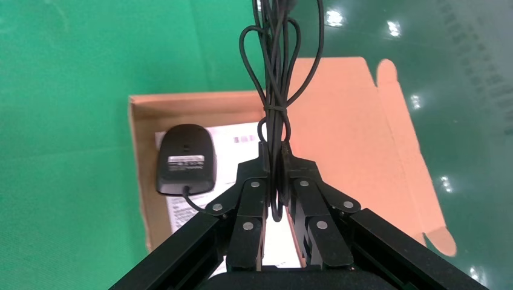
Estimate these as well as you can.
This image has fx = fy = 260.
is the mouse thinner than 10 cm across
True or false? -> true
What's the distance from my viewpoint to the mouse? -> roughly 27.1 cm
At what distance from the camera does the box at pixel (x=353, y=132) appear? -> roughly 36.6 cm
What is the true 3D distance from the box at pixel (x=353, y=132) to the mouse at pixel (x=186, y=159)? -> roughly 23.0 cm
